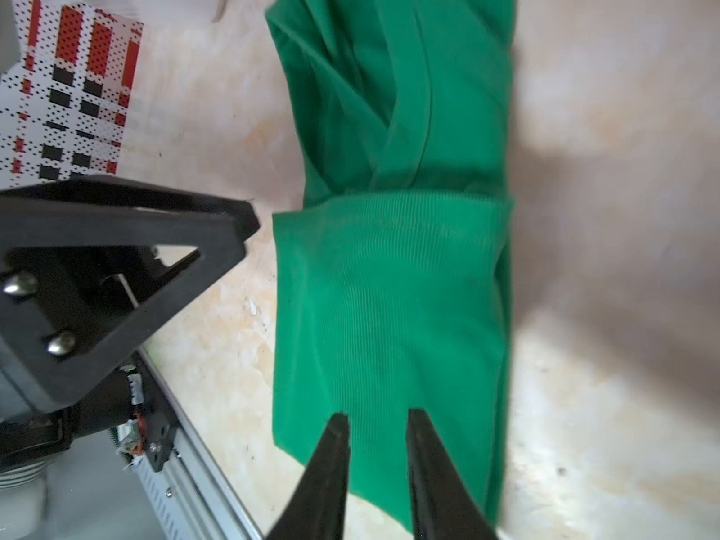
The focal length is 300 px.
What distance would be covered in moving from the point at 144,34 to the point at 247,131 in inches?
12.81

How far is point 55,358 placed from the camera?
10.8 cm

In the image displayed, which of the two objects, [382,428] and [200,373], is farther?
[200,373]

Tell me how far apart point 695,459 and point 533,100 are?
0.159 meters

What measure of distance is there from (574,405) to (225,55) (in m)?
0.405

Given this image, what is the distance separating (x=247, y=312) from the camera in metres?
0.291

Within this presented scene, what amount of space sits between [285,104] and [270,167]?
5.1cm

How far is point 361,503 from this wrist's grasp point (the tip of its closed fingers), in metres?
0.150

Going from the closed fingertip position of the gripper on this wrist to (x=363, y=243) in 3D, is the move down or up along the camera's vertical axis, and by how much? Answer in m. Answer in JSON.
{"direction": "up", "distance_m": 0.061}

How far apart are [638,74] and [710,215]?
0.206ft

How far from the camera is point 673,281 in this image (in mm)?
116

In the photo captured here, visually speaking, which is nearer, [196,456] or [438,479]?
[438,479]

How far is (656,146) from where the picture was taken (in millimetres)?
119

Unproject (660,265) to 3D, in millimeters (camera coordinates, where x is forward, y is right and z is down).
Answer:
(119, 125, -2)

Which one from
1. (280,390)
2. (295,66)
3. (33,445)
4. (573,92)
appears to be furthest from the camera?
(33,445)

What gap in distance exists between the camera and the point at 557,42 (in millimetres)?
140

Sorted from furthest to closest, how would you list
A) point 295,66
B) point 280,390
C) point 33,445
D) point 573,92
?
point 33,445 → point 280,390 → point 295,66 → point 573,92

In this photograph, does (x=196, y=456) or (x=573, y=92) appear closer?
(x=573, y=92)

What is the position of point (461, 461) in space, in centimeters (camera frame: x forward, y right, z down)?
(14.9, 5.1, 8.9)

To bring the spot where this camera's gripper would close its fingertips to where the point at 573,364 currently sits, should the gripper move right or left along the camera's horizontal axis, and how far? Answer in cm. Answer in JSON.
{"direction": "right", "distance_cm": 9.6}

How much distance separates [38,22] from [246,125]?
1.407 feet

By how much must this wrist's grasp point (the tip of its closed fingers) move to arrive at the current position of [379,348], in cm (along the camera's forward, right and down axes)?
(5.7, 0.6, -1.2)

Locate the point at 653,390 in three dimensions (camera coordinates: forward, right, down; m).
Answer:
(0.120, 0.122, 0.047)

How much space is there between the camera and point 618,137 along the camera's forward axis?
0.414 feet

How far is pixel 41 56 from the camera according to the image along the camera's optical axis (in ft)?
1.521

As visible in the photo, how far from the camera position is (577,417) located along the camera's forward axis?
136 mm

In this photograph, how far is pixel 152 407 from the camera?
1.265 feet
